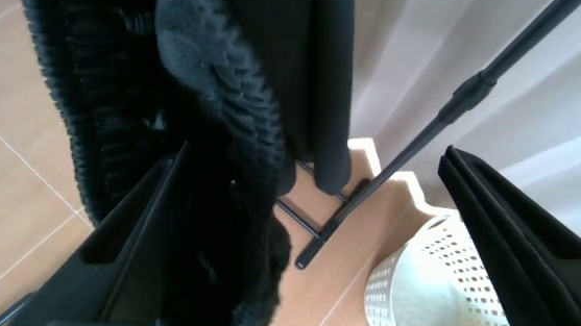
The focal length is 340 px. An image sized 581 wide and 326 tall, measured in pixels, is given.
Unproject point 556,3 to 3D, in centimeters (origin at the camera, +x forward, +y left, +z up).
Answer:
(30.0, -23.7, 14.2)

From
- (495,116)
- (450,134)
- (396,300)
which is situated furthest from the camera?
(396,300)

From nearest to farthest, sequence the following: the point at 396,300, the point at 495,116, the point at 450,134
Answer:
the point at 495,116 < the point at 450,134 < the point at 396,300

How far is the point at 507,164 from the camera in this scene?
823mm

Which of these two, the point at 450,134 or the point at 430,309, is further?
the point at 430,309

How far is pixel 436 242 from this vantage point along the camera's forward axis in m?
1.034

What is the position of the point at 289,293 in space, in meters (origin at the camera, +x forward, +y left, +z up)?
(1.077, 0.001, -0.416)

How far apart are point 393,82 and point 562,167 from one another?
0.437m

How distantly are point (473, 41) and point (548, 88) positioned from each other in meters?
0.182

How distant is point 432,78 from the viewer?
821mm

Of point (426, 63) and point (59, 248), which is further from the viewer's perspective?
point (59, 248)

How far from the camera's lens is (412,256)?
3.737 feet

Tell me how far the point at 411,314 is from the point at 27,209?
1276 millimetres

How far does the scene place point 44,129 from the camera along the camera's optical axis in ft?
3.843

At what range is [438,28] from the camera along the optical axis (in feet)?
2.360

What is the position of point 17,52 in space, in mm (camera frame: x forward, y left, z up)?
(1268, 1004, 407)

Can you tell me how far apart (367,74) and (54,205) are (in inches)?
40.86

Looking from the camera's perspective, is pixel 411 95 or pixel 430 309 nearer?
pixel 411 95

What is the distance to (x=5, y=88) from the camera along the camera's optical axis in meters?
1.209

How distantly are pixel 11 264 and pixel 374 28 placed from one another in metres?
1.208

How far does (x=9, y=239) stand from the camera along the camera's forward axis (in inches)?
40.29

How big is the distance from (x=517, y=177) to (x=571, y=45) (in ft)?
1.191

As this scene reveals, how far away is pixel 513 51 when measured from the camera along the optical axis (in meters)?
0.350
